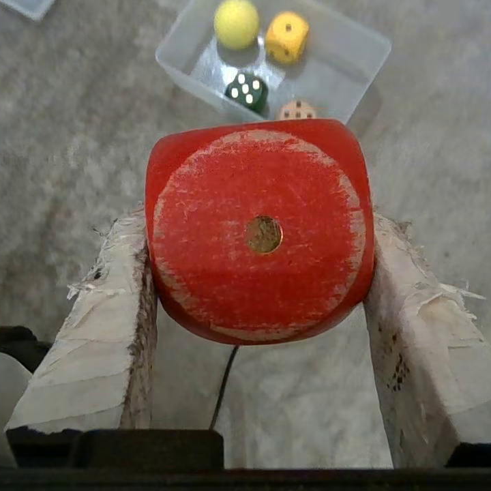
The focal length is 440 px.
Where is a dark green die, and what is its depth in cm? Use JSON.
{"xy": [247, 91], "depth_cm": 59.3}
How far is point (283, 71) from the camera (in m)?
0.64
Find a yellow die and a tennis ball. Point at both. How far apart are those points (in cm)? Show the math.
Yellow die: at (286, 37), depth ~ 59.6 cm
Tennis ball: at (236, 22), depth ~ 60.2 cm
Difference in the image plane ~ 7.2 cm
Depth difference = 60.2 - 59.6 = 0.6 cm
Total distance = sqrt(difference in the image plane**2 + depth difference**2) = sqrt(7.2**2 + 0.6**2) = 7.2 cm
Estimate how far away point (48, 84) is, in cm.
67.3
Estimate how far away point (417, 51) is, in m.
0.64
